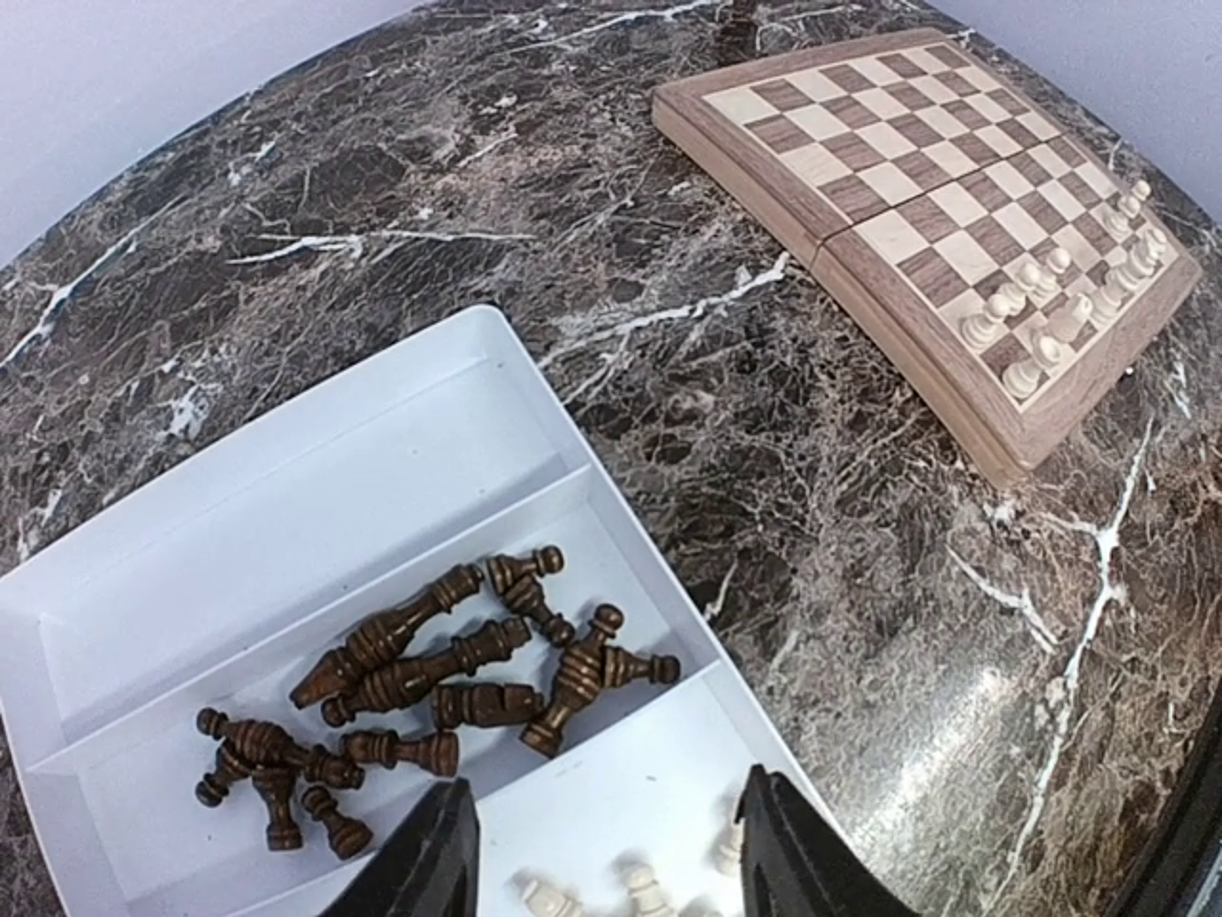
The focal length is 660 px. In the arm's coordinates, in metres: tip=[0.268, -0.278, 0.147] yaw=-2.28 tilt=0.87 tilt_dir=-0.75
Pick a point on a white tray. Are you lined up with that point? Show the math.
White tray: pixel (249, 554)
Where the gripper would land if it went straight down: (594, 782)
Gap right in the image ≈ -0.141 m
Gap up in the image ≈ 0.082 m
Image right, in the arm's axes = (cos(yaw), sin(yaw)) = (cos(-2.28), sin(-2.28)) = (-0.651, -0.759)
Image up, in the arm's axes = (-sin(yaw), cos(yaw)) = (0.759, -0.651)
Move = gap right × image right + gap up × image up = -0.141 × (-0.651, -0.759) + 0.082 × (0.759, -0.651) = (0.154, 0.054) m
Target = tip + move = (0.268, -0.278) + (0.154, 0.054) = (0.422, -0.224) m
Distance to move = √(0.154² + 0.054²) = 0.163 m
Lined up (within 0.02 m)? 0.163 ≥ 0.02, so no
